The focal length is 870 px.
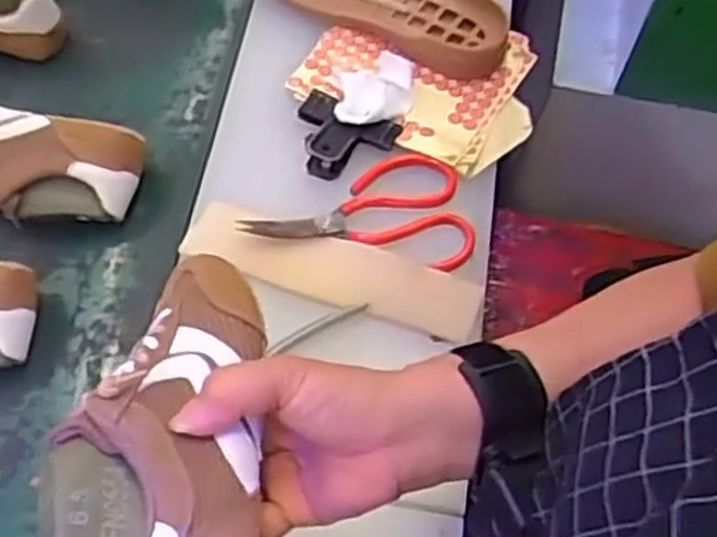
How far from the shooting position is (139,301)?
0.725 meters

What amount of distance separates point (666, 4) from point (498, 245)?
0.331 m

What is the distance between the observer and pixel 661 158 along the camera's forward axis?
0.962m

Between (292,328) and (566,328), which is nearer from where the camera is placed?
(566,328)

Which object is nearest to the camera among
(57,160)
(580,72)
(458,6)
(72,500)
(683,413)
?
(683,413)

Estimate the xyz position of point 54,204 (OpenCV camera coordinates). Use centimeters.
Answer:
(-26.4, -5.6, 74.3)

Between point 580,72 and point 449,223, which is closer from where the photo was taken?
point 449,223

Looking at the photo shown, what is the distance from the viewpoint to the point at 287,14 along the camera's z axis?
0.814m

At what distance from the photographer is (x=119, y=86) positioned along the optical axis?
841 millimetres

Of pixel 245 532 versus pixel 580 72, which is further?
pixel 580 72

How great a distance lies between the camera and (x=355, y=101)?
760mm

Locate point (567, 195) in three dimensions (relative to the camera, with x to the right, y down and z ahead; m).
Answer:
(0.242, -0.084, 1.021)

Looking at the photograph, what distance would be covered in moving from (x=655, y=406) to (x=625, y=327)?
15.1cm

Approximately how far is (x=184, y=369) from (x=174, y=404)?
0.080 feet

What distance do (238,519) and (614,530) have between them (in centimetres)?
15.5

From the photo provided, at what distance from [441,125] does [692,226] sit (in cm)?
39.7

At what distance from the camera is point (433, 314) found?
2.213 feet

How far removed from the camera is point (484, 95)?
78.6 centimetres

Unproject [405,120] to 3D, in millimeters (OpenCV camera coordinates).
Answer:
(41, -129, 763)

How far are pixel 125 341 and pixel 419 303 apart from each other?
0.242 m

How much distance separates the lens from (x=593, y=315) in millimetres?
456

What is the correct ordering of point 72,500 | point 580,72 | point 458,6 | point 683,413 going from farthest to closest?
1. point 580,72
2. point 458,6
3. point 72,500
4. point 683,413

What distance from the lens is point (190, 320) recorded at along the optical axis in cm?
44.5
